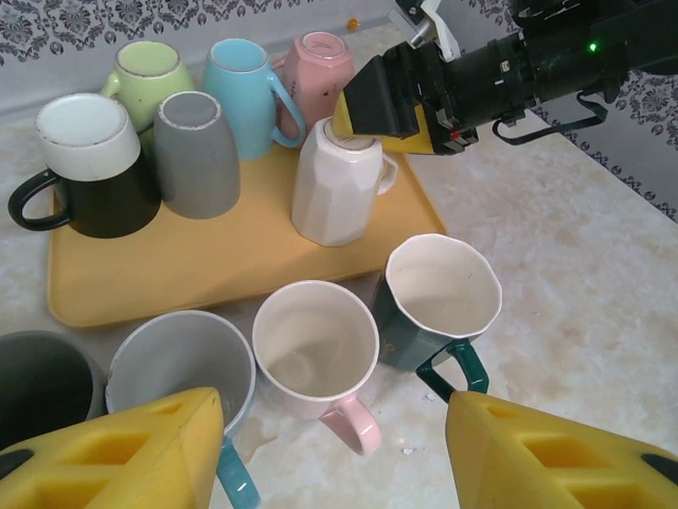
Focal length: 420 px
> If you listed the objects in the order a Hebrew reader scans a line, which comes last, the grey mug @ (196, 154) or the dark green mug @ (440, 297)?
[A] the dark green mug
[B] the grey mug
[B]
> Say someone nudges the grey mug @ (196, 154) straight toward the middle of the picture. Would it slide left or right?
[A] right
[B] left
[A]
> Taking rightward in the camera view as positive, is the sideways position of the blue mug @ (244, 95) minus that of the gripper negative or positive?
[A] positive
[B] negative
[B]
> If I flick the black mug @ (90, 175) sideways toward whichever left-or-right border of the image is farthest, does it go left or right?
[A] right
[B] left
[A]
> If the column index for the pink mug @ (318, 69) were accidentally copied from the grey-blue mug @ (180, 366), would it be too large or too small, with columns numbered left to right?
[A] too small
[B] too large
[A]
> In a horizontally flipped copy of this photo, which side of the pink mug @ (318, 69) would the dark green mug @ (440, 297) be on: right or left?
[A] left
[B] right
[A]
